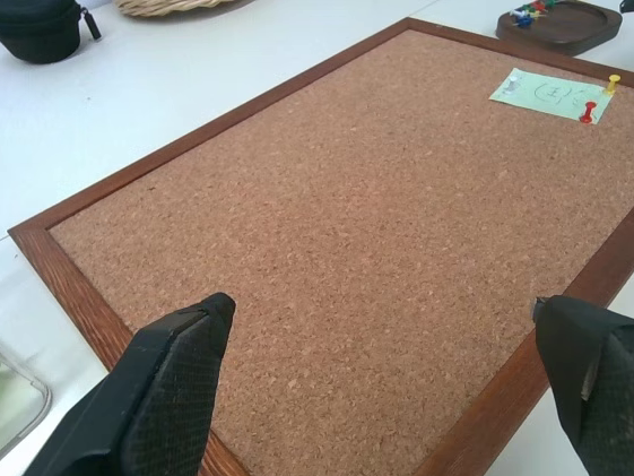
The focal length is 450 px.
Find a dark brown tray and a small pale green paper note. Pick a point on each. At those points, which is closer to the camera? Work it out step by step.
Dark brown tray: pixel (575, 27), depth ≈ 39.6 cm
Small pale green paper note: pixel (557, 96), depth ≈ 32.9 cm
Comparison: 32.9 < 39.6
Closer to the camera: small pale green paper note
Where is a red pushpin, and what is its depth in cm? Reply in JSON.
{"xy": [585, 118], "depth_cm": 30.4}
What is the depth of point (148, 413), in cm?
6.2
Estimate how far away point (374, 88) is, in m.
0.37
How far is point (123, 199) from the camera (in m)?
0.31
